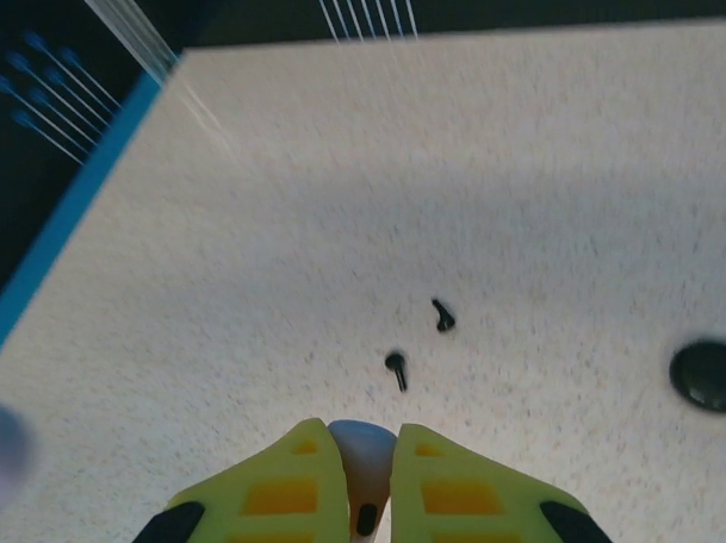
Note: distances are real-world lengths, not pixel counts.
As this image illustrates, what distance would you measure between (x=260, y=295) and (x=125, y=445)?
0.19 metres

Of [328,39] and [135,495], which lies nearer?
[135,495]

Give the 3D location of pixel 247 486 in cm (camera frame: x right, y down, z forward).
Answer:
(-1.7, 3.2, 6.8)

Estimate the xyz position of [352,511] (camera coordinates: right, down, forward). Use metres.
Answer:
(-0.002, 0.044, 0.084)

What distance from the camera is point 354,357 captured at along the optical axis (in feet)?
1.31

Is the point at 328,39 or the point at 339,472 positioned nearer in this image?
the point at 339,472

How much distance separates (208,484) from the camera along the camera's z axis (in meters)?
0.07

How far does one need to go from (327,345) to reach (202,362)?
0.425 feet

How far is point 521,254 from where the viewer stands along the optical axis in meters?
0.40

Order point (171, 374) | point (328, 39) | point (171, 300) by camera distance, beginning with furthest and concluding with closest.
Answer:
point (328, 39)
point (171, 300)
point (171, 374)

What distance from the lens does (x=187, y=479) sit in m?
0.40

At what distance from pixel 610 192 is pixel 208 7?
1.876ft

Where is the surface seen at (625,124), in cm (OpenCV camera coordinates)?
(23.8, -13.3, 42.1)

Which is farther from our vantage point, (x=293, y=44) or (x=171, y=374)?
(x=293, y=44)

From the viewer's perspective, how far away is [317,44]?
0.62m

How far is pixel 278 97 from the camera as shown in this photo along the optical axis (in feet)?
1.96

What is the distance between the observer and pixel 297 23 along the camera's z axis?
61.1 cm

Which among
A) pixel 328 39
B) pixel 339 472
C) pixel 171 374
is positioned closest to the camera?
pixel 339 472

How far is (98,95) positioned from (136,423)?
1.659 feet

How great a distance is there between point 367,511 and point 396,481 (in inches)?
0.88

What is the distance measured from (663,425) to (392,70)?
45.1 centimetres

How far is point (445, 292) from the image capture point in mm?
401

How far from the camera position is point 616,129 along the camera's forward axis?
16.62 inches
